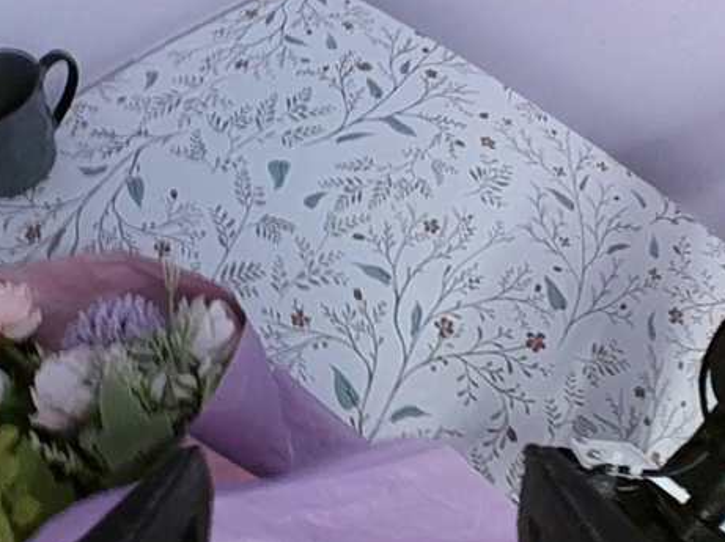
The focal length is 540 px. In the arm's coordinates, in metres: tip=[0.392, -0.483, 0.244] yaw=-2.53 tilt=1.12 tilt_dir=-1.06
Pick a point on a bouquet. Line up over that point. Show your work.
Bouquet: pixel (32, 415)
Going straight down, the gripper lands at: (279, 532)
Error right in the picture: about -0.131 m
Error up in the picture: about 0.033 m
Picture right, in the arm's axes = (cos(yaw), sin(yaw)) = (cos(-2.53), sin(-2.53)) = (-0.819, -0.574)
Picture up, in the arm's axes = (-sin(yaw), cos(yaw)) = (0.574, -0.819)
Move = error right * picture right + error up * picture up = -0.131 * (-0.819, -0.574) + 0.033 * (0.574, -0.819) = (0.126, 0.048) m
New position = tip + move = (0.392, -0.483) + (0.126, 0.048) = (0.518, -0.435) m
Distance to move = sqrt(0.126^2 + 0.048^2) = 0.135 m
Lined up to begin with (within 0.02 m)? 0.135 >= 0.02, so no
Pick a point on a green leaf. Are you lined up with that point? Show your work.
Green leaf: pixel (346, 396)
Going straight down, the gripper lands at: (279, 532)
Error right in the picture: about 0.040 m
Error up in the picture: about 0.093 m
Picture right, in the arm's axes = (cos(yaw), sin(yaw)) = (cos(-2.53), sin(-2.53)) = (-0.819, -0.574)
Picture up, in the arm's axes = (-sin(yaw), cos(yaw)) = (0.574, -0.819)
Move = error right * picture right + error up * picture up = 0.040 * (-0.819, -0.574) + 0.093 * (0.574, -0.819) = (0.021, -0.099) m
New position = tip + move = (0.392, -0.483) + (0.021, -0.099) = (0.413, -0.582) m
Distance to move = sqrt(0.021^2 + (-0.099)^2) = 0.101 m
Lined up (within 0.02 m)? 0.101 >= 0.02, so no
